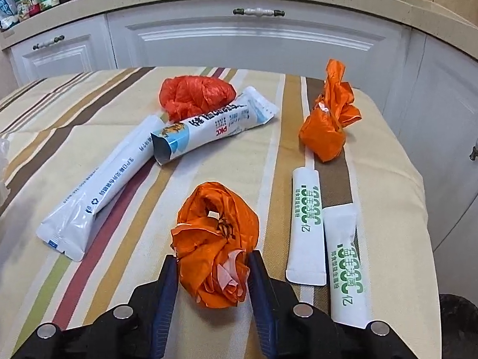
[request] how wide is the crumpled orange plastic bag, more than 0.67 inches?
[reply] yes
